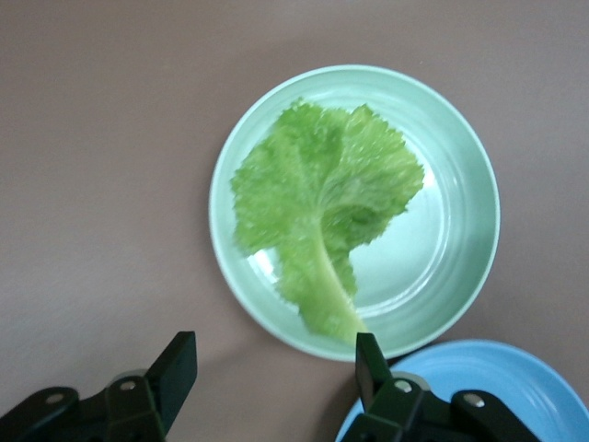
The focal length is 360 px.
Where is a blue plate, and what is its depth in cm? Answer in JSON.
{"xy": [537, 393], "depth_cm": 25.6}
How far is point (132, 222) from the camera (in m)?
0.247
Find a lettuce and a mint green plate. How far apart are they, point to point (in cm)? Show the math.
Lettuce: at (319, 189), depth ≈ 24.3 cm
Mint green plate: at (421, 273), depth ≈ 26.2 cm
Gap in the image plane ≈ 9.7 cm
Depth gap = 26.2 − 24.3 = 1.9 cm
Distance = √(gap in the image plane² + depth gap²) = √(9.7² + 1.9²) = 9.9 cm
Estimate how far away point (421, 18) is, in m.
0.283
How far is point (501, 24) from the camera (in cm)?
29.0
